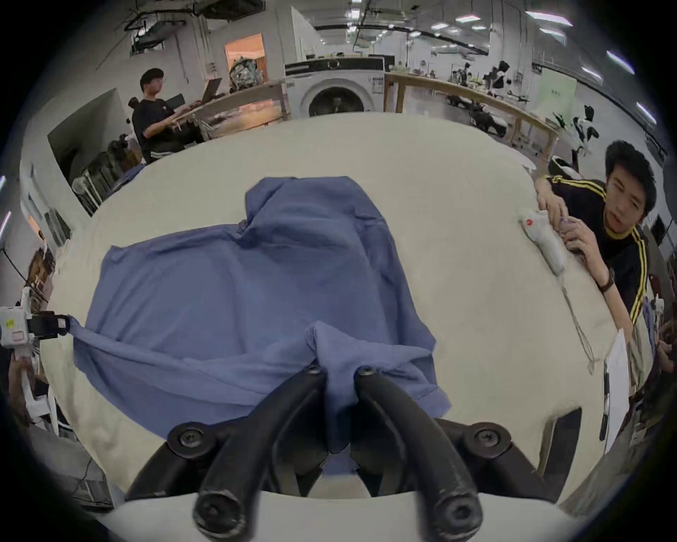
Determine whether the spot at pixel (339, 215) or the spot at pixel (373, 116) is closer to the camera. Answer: The spot at pixel (339, 215).
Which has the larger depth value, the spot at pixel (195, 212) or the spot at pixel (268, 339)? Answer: The spot at pixel (195, 212).
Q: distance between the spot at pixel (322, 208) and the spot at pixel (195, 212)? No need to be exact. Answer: 280 mm.
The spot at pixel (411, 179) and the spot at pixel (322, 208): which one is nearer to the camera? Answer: The spot at pixel (322, 208).
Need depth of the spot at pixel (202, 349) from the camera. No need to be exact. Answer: 180 mm.
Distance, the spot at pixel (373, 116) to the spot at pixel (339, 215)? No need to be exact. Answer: 649 mm.
